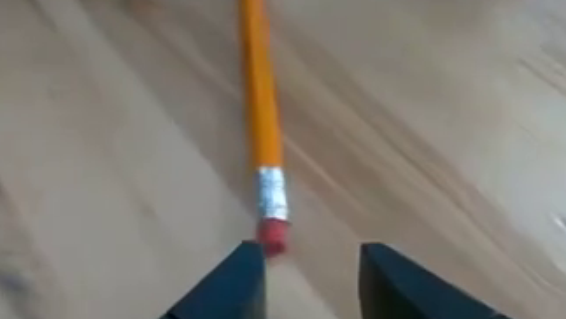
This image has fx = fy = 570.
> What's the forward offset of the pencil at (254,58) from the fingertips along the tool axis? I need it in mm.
69
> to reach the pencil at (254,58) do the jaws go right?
No
